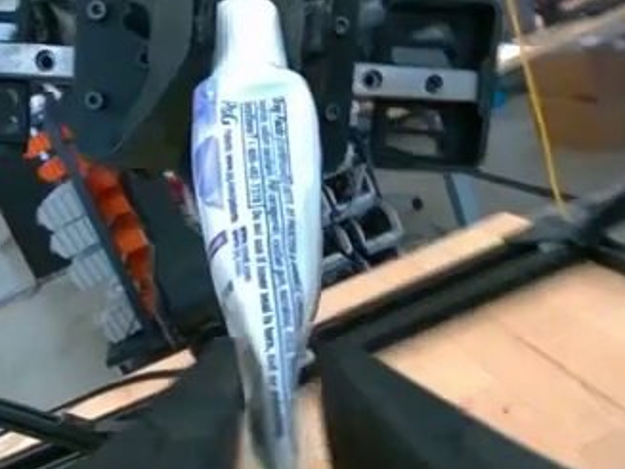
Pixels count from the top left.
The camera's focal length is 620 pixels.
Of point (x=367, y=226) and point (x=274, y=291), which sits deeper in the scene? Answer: Point (x=367, y=226)
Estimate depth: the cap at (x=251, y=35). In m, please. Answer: 0.11 metres
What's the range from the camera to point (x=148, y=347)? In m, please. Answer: 2.67 metres
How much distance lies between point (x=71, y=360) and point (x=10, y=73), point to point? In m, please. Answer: 2.98 metres
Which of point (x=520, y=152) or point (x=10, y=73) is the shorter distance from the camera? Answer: Point (x=10, y=73)
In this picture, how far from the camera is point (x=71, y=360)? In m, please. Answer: 2.87 metres
